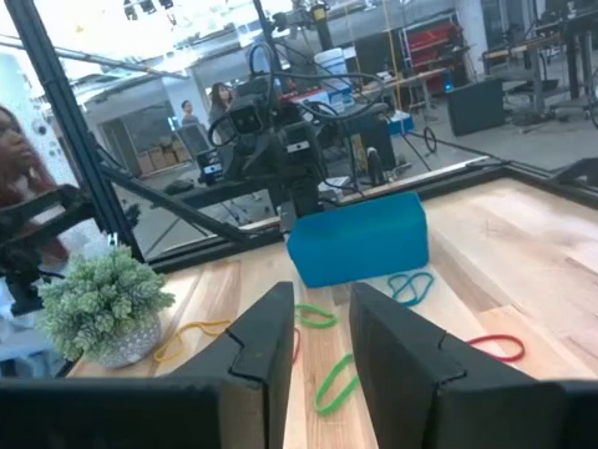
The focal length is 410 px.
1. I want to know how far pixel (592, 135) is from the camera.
3.59m
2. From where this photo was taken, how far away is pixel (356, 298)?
0.10m
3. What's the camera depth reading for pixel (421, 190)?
0.76m
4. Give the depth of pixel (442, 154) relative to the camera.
4.39m
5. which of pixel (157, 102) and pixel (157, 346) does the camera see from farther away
pixel (157, 102)
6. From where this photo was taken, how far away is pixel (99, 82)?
3.78m
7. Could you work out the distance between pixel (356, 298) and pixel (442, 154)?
4.61m
